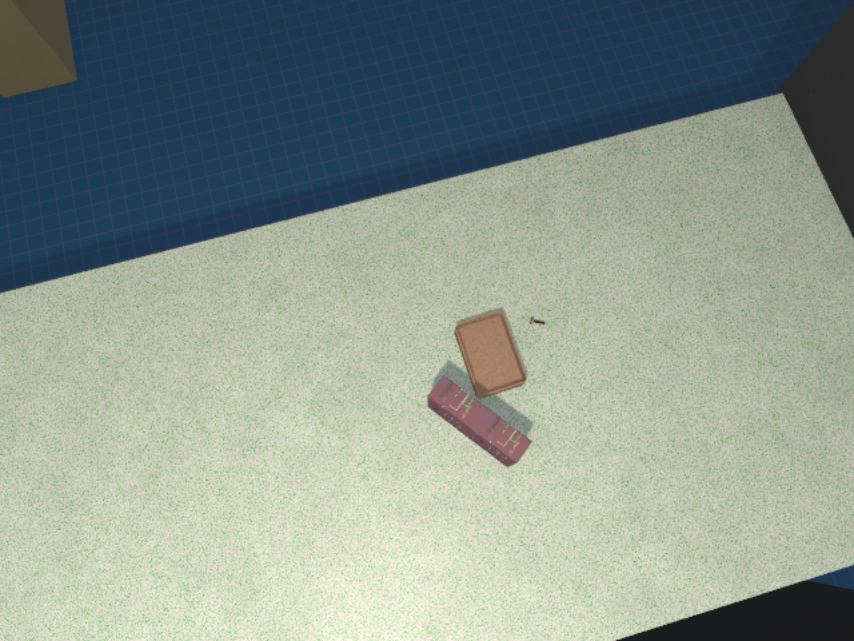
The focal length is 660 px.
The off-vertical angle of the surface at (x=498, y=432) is 90°.
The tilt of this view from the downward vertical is 15°.
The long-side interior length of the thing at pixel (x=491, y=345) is 116mm.
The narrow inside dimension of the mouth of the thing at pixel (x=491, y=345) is 77mm.
